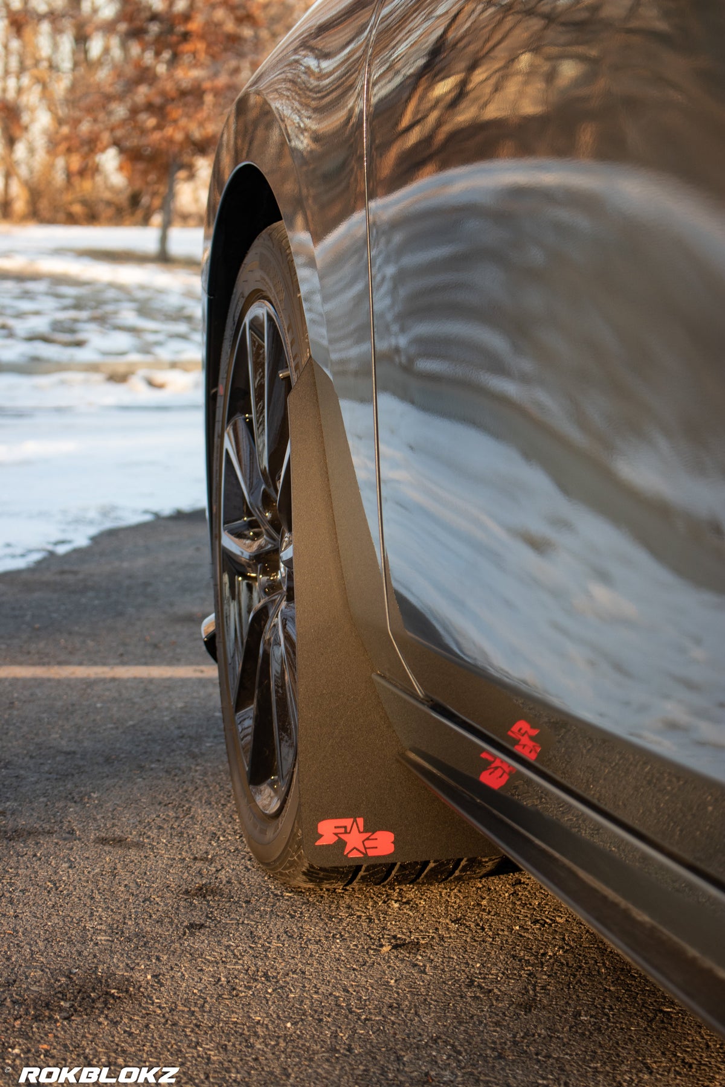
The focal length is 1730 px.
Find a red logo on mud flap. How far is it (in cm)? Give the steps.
Location: (356, 837)
Endpoints: (318, 828), (394, 847)
Apparent span = √((394 − 318)² + (847 − 828)²) = 78 px
Actual span ≈ 7.3 cm
Distance = focal length × actual span ÷ apparent span = 1730 × 7.3 ÷ 78 = 161.9 cm
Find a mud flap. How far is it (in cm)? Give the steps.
Location: (349, 697)
Endpoints: (306, 366), (388, 862)
Apparent span = √((388 − 306)² + (862 − 366)²) = 503 px
Actual span ≈ 46.6 cm
Distance = focal length × actual span ÷ apparent span = 1730 × 46.6 ÷ 503 = 160.3 cm
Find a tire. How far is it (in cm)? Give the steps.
Location: (270, 576)
Endpoints: (249, 250), (298, 886)
Apparent span = √((298 − 249)² + (886 − 250)²) = 638 px
Actual span ≈ 66.7 cm
Distance = focal length × actual span ÷ apparent span = 1730 × 66.7 ÷ 638 = 180.9 cm
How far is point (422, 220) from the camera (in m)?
1.371
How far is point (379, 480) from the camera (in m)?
1.484
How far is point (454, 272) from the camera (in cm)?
134.0
